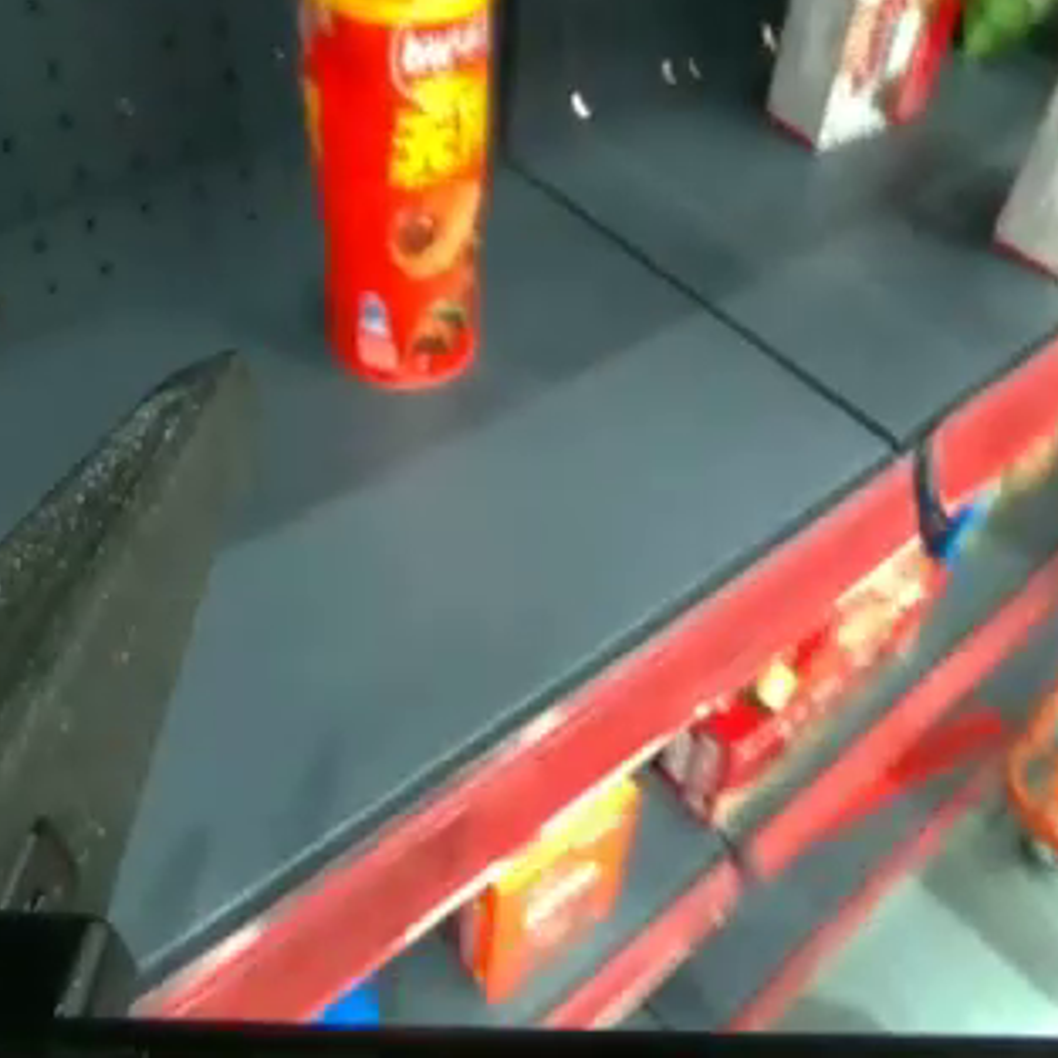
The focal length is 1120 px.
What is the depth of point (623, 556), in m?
0.443
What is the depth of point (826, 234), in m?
0.623
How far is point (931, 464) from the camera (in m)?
0.518
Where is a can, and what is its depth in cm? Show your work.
Pixel: (397, 116)
Opposite edges: (305, 114), (491, 114)
Size in the image = 491 − 305 = 186 px
Physical size ≈ 7.0 cm
Depth = focal length × physical size / size in the image = 1120 × 7.0 / 186 = 42.2 cm
